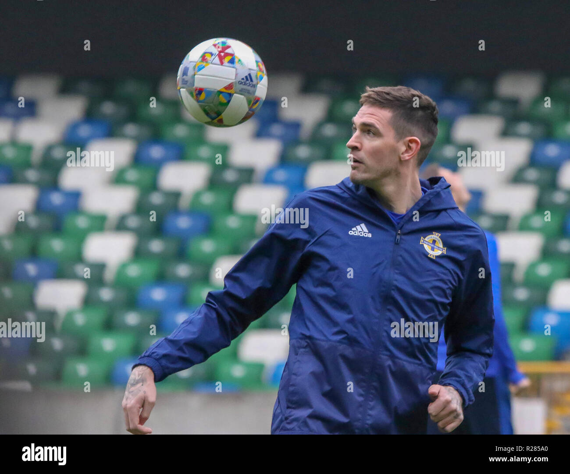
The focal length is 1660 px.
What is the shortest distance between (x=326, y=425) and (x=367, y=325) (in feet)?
1.13

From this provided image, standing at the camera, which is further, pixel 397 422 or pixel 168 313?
pixel 168 313

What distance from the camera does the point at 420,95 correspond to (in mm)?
5797

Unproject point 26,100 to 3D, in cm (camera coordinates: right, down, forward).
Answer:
(-365, -193, 2352)

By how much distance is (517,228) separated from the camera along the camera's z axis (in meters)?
18.6

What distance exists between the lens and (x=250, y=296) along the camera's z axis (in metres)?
5.40

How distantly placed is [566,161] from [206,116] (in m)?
13.3

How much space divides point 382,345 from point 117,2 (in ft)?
57.4

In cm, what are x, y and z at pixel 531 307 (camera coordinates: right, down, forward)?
(241, 69, 1625)

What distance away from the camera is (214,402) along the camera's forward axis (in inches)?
468

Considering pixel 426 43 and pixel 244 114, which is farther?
pixel 426 43

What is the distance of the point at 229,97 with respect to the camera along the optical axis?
734 cm

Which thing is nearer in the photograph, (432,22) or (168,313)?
(168,313)

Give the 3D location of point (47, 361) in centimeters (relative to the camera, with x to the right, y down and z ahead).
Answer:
(-215, 113, 1502)

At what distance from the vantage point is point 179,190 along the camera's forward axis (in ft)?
66.1

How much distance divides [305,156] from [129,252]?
10.7 ft

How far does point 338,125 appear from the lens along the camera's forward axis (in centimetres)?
2175

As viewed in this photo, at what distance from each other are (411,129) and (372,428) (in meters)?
1.22

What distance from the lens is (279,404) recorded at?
5230 mm

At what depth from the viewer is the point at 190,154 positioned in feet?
70.7

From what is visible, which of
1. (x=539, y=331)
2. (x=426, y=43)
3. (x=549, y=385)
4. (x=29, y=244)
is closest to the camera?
(x=549, y=385)

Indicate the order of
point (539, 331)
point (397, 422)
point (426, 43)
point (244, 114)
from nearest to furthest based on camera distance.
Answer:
point (397, 422) < point (244, 114) < point (539, 331) < point (426, 43)

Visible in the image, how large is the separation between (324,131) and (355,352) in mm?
16464
